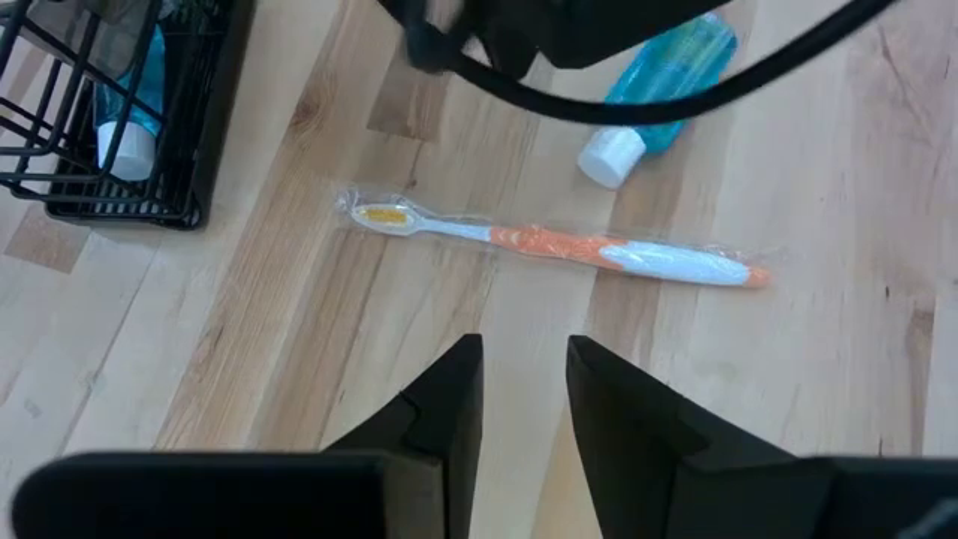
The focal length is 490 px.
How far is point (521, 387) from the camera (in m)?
0.207
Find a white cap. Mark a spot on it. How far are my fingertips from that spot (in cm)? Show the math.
Where the fingertips would meet: pixel (527, 354), depth ≈ 10.9 cm
White cap: pixel (614, 150), depth ≈ 21.0 cm
Ahead = object depth - fingertip depth = 21.0 - 10.9 = 10.1 cm
Right of the fingertips ≈ 4.8 cm
Down from the fingertips ≈ -7.1 cm
Distance = √(ahead² + right² + down²) = √(10.1² + 4.8² + (-7.1)²) = 13.2 cm
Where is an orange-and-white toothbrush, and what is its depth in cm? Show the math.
Pixel: (647, 259)
Edges: (350, 213), (767, 277)
Size in pixels = √((767 - 350)² + (277 - 213)²) = 422 px
Physical size ≈ 19.1 cm
Depth = focal length · physical size / size in pixels = 490 · 19.1 / 422 = 22.2 cm
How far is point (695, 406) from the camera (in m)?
0.069
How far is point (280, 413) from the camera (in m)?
0.219
